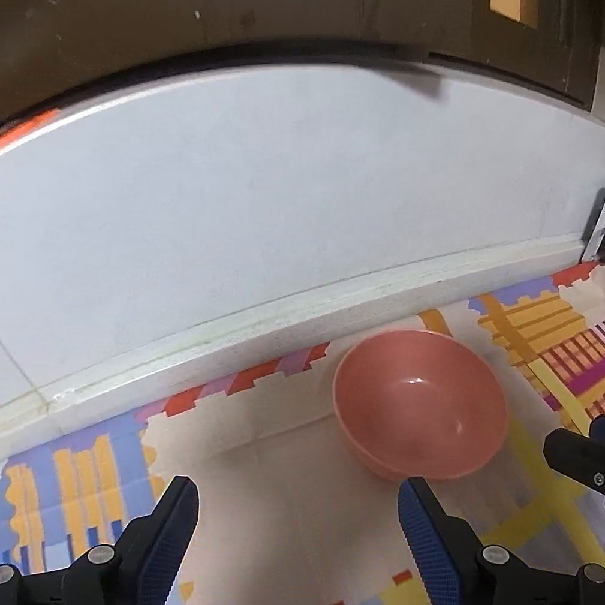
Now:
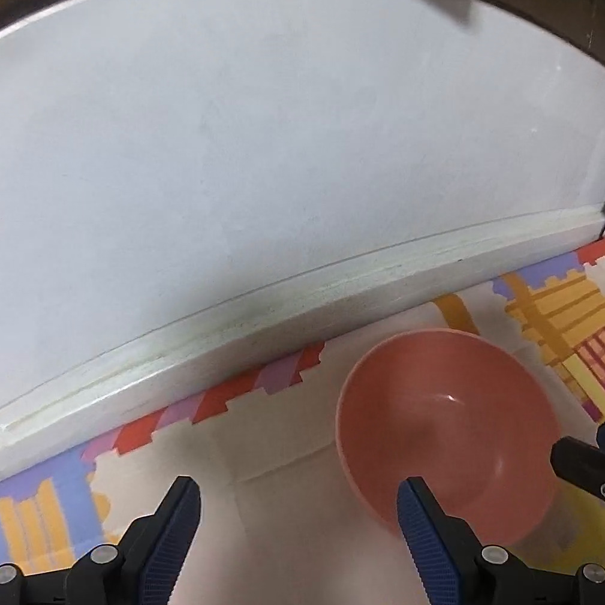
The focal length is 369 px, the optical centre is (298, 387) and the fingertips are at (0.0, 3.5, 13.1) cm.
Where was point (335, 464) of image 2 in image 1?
[335, 427]
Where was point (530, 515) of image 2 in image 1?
[476, 461]
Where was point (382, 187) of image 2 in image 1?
[375, 226]
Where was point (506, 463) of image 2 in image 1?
[466, 430]
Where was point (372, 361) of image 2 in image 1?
[361, 350]
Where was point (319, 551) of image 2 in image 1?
[320, 492]
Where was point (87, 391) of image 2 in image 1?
[147, 365]
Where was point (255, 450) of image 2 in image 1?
[273, 416]
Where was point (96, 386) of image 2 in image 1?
[155, 362]
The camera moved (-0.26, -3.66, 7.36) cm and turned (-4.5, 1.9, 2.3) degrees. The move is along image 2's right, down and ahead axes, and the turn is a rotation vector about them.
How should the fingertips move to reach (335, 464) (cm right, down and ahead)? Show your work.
Same point in image 1: (335, 427)
Lens distortion: small
Corrected for the turn = (335, 427) rotated by (4.5, -1.9, -2.3) degrees = (323, 397)
Shift in y = 397 − 464 = -67 px
Pixels from centre = 397 − 387 = 10 px
Depth = (focal length × move down − pixels from centre × move ahead) ÷ shift = (369 × (-3.66) − 10 × 7.36) ÷ (-67) = (-1350.54 − 73.6) ÷ (-67) = -1424.14 ÷ (-67) = 21.3 cm
Right of the camera = (x − centre x) × depth ÷ focal length = (335 − 298) × 21.3 ÷ 369 = 2.1 cm
Down from the camera = (y − centre y) × depth ÷ focal length = (464 − 387) × 21.3 ÷ 369 = 4.4 cm
From the fingertips = (right, down, depth) − fingertips = (2.1, 4.4, 21.3) − (0.0, 3.5, 13.1) = (2.1, 0.9, 8.2) cm
Between the fingers? no
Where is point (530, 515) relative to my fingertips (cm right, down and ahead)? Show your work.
Same point in image 1: (476, 461)
Lens distortion: too large to triangulate
Depth ≈ 14.8 cm
Right of the camera ≈ 11.5 cm
Down from the camera ≈ 6.4 cm
From the fingertips = (right, down, depth) − fingertips = (11.5, 6.4, 14.8) − (0.0, 3.5, 13.1) = (11.5, 2.9, 1.7) cm
Between the fingers? no
